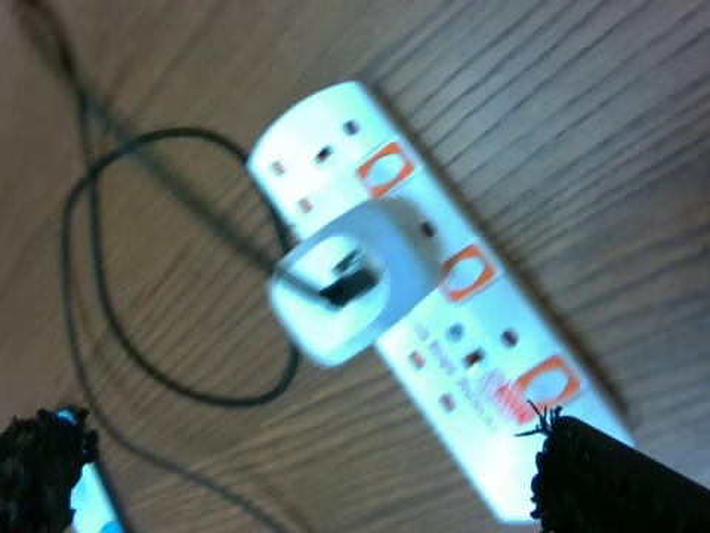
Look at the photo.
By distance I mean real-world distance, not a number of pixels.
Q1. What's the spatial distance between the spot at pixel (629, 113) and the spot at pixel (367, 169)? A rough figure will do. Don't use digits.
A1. Ten centimetres.

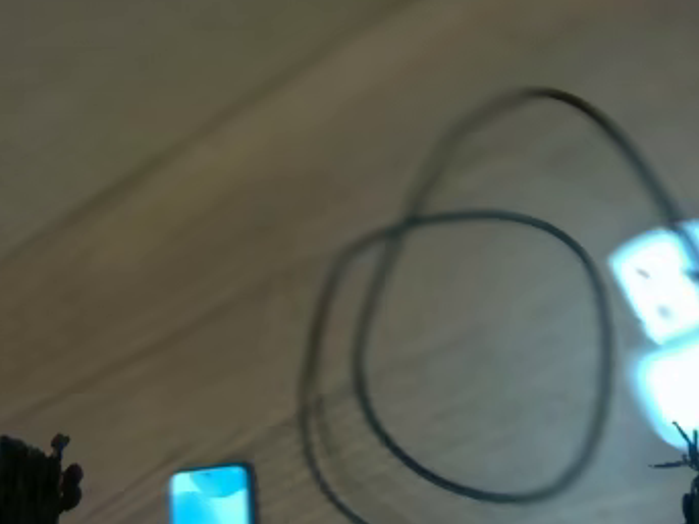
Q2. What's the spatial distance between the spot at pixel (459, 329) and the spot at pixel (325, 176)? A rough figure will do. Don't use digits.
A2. Sixteen centimetres.

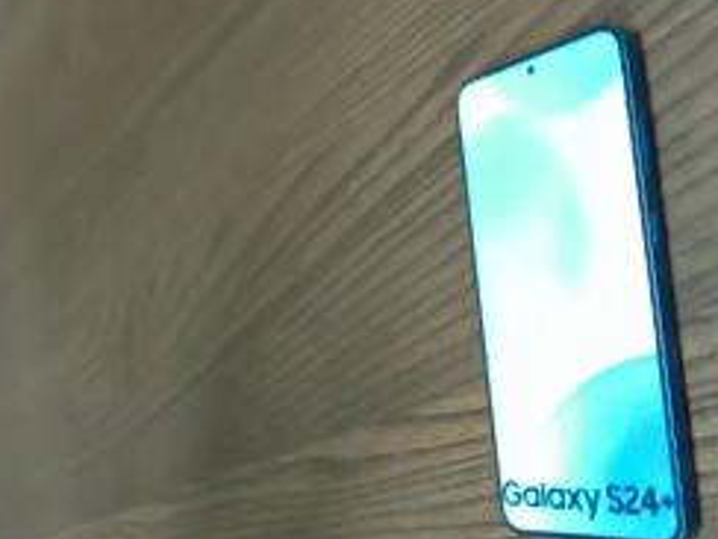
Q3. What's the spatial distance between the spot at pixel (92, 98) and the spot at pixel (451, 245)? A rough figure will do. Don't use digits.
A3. Thirty-three centimetres.

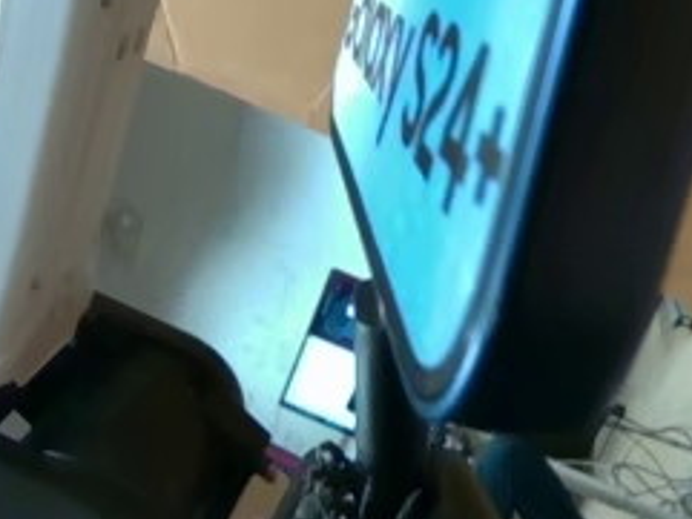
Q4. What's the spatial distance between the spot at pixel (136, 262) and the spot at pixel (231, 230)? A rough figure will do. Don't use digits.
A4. Fifty-four centimetres.

